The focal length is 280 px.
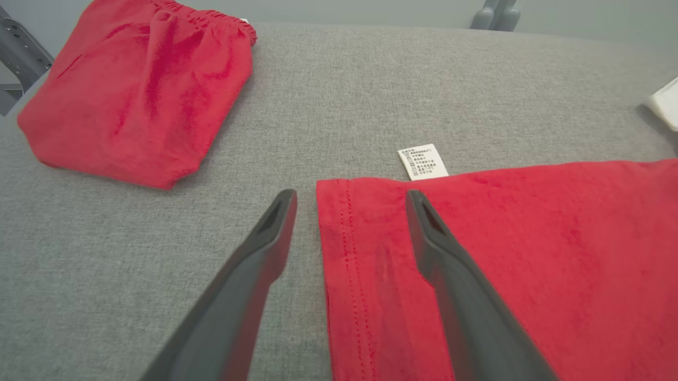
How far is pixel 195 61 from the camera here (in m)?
0.197

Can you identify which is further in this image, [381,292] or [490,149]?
[490,149]

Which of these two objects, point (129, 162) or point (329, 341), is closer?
point (329, 341)

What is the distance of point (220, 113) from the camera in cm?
17.9

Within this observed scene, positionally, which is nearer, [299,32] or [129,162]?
[129,162]

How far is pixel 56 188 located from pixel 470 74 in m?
0.313

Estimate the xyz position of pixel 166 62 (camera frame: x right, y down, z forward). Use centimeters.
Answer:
(-11.6, -8.6, 17.8)

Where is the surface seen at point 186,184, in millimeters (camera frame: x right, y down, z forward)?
(-93, -3, 166)

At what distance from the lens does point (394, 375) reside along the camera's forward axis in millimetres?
121

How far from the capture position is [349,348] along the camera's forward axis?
124 millimetres

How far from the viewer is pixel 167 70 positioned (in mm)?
176

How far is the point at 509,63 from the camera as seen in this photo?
9.35 inches

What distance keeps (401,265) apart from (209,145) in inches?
5.31

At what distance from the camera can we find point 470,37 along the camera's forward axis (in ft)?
0.849

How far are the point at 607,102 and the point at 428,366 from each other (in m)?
0.253

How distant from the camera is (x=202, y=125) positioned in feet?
0.562

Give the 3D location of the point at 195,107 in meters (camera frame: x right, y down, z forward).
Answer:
(-0.092, -0.054, 0.174)

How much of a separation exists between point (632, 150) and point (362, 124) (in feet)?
0.652

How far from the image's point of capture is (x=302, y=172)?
17.0 cm

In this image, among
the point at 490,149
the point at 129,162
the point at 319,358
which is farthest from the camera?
the point at 490,149

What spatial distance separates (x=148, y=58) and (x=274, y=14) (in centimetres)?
40.7

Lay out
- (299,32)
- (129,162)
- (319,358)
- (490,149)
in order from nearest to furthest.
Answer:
(319,358)
(129,162)
(490,149)
(299,32)

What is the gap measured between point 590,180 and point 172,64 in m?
0.287
